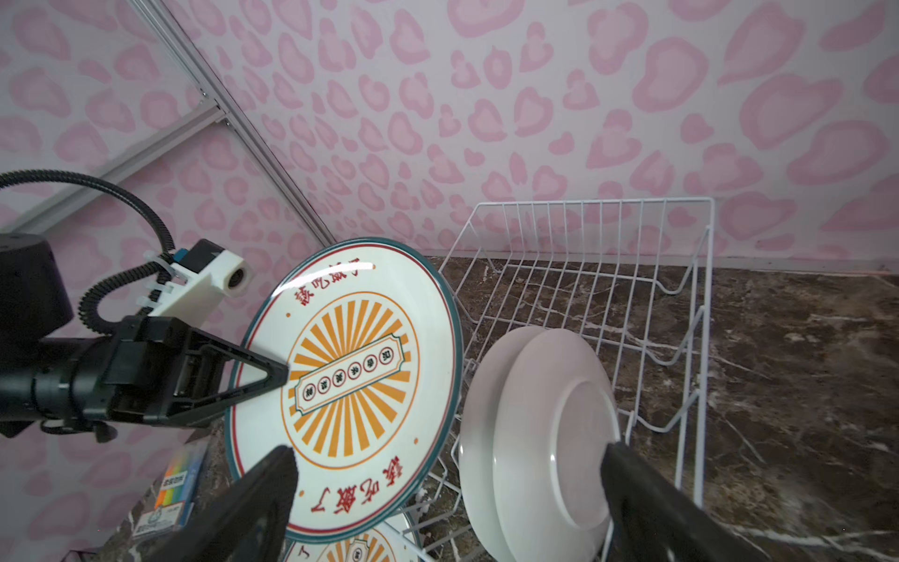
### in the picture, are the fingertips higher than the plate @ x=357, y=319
No.

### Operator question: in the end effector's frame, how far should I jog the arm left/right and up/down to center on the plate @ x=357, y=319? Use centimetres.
In the gripper's own frame, pointing the fingers straight at the plate @ x=357, y=319 calls for a shift of 7.0cm left and 5.4cm down.

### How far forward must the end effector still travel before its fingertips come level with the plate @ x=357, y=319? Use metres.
The axial distance from the jaws to the plate @ x=357, y=319 is 0.156m.

